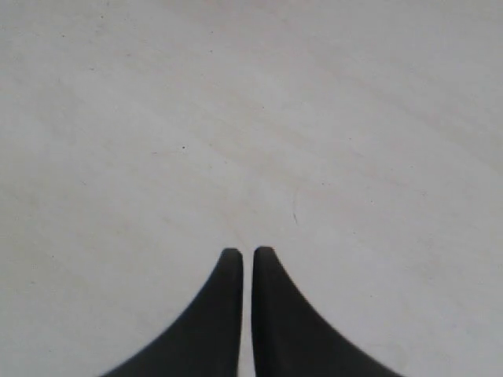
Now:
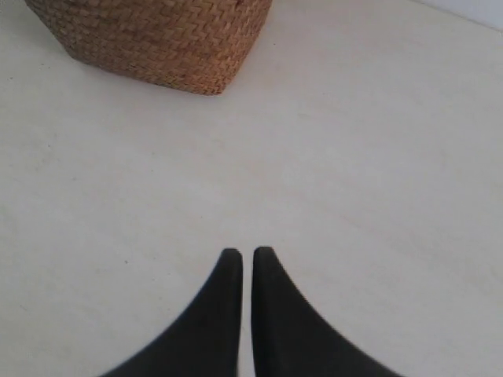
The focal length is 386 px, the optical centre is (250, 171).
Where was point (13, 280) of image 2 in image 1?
[73, 157]
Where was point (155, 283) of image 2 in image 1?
[212, 173]
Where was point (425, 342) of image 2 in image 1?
[495, 259]
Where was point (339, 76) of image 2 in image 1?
out of view
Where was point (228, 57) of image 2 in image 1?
out of view
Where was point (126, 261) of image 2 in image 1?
[183, 149]
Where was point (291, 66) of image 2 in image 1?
out of view
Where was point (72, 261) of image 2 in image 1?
[131, 143]
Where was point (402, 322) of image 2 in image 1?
[472, 237]
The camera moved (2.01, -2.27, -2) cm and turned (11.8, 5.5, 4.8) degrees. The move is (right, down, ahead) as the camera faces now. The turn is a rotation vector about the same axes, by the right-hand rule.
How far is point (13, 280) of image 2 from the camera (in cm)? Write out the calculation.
Same point in image 1: (73, 157)
Lens distortion: small
Corrected for the turn = (73, 157) rotated by (-11.8, -5.5, -4.8) degrees = (25, 256)
Disparity in y = 256 - 280 = -24 px
Pixels from centre = 256 - 171 = 85 px
Depth = (focal length * move down - pixels from centre * move ahead) / disparity = (386 * (-2.27) - 85 * (-2)) / (-24) = (-876.22 - (-170)) / (-24) = -706.22 / (-24) = 29.4 cm
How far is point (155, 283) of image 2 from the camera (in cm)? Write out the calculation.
Same point in image 1: (212, 173)
Lens distortion: small
Corrected for the turn = (212, 173) rotated by (-11.8, -5.5, -4.8) degrees = (176, 259)
Disparity in y = 259 - 283 = -24 px
Pixels from centre = 259 - 171 = 88 px
Depth = (focal length * move down - pixels from centre * move ahead) / disparity = (386 * (-2.27) - 88 * (-2)) / (-24) = (-876.22 - (-176)) / (-24) = -700.22 / (-24) = 29.2 cm
